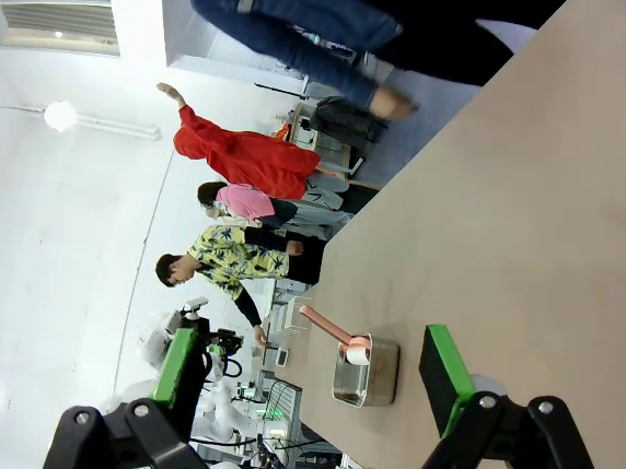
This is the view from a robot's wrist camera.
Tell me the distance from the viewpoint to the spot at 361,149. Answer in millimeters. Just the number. 4168
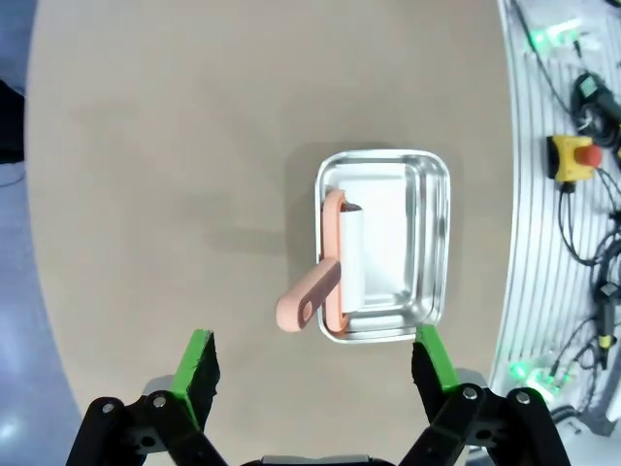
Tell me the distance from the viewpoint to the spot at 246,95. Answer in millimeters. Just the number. 339
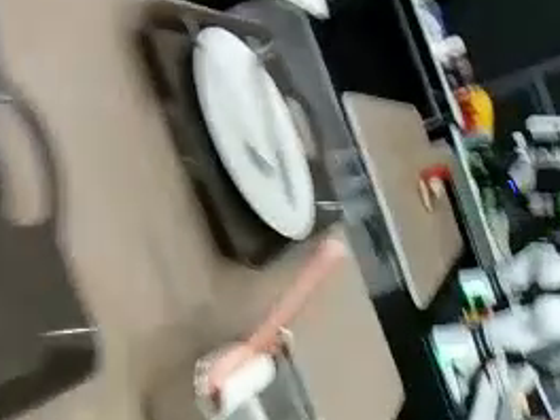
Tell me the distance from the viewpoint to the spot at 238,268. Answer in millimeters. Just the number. 769
